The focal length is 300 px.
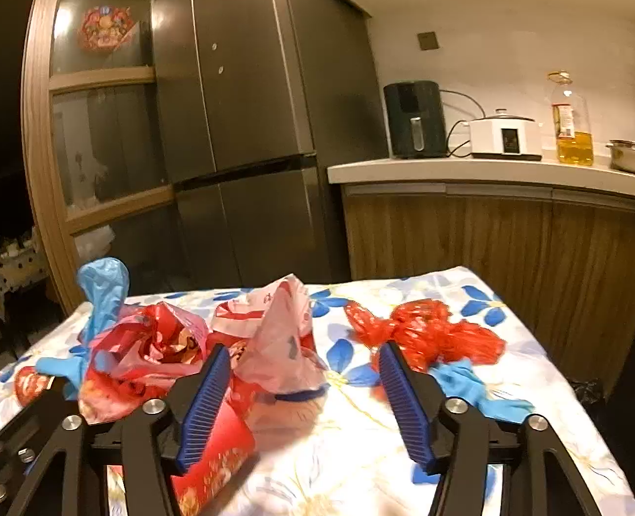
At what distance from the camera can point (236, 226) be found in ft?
3.27

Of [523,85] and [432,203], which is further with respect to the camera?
[523,85]

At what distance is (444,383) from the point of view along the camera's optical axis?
180mm

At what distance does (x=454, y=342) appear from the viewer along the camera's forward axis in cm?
23.6

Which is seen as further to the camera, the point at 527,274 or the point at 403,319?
the point at 527,274

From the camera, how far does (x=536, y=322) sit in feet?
2.20

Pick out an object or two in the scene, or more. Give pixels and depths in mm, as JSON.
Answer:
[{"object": "pale pink plastic bag", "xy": [279, 345], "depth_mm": 161}, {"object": "worktop", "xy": [358, 477], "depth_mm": 145}, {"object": "red printed bag", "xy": [147, 355], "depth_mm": 164}, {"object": "soft blue glove", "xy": [466, 379], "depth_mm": 176}, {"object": "crinkled red wrapper", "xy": [427, 335], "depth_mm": 220}]

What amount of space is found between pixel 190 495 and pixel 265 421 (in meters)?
0.10

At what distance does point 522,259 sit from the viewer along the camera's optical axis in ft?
2.14

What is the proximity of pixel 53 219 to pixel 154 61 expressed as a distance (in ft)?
2.62

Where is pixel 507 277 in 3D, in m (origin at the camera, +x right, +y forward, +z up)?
(0.514, 0.692, -0.046)

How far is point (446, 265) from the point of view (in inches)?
30.89

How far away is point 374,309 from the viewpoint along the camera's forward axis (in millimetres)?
373

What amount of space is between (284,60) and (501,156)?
0.71 meters

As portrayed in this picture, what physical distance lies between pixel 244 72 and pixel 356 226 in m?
0.59

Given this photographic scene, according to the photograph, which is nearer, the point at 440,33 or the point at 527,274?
the point at 527,274

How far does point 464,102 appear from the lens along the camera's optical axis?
1.02 metres

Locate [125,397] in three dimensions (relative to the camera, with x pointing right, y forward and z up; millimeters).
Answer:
(-107, 128, -77)
